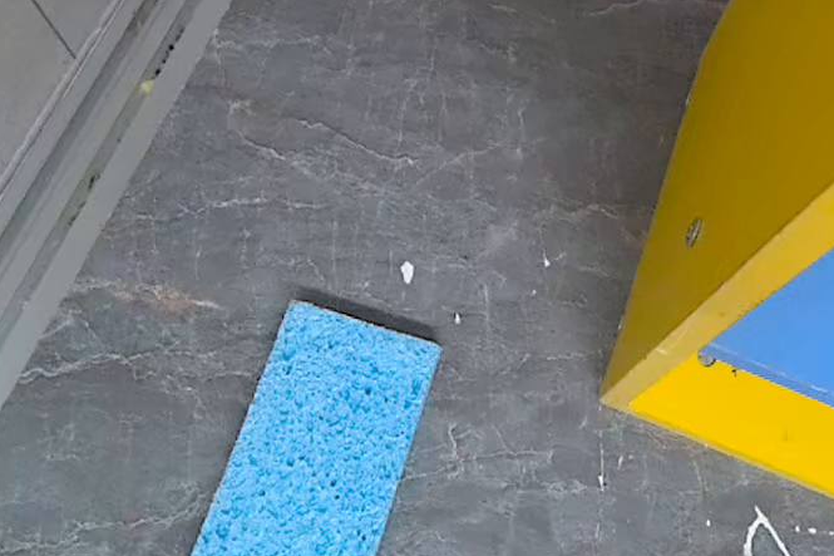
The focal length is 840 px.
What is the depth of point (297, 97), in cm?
45.8
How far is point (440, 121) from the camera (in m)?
0.46
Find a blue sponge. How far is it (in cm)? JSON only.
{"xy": [315, 468], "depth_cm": 37.7}
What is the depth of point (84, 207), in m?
0.43
